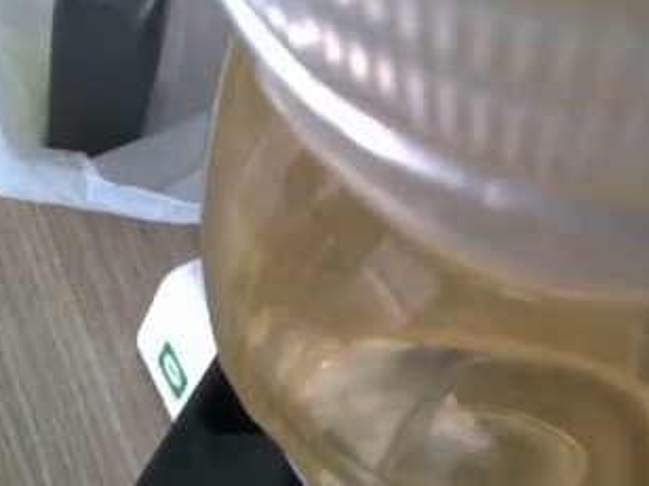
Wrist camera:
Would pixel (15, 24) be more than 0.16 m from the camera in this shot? Yes
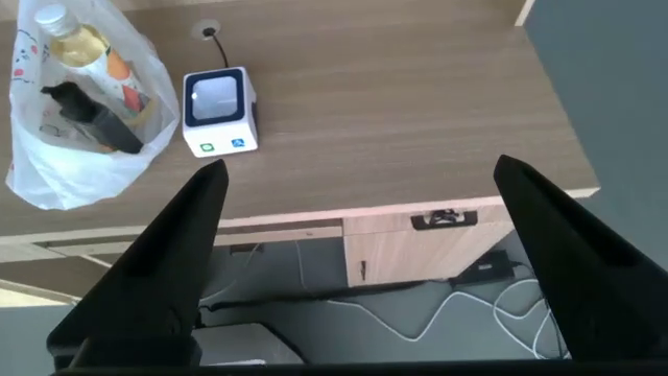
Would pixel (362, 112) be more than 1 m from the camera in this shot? No
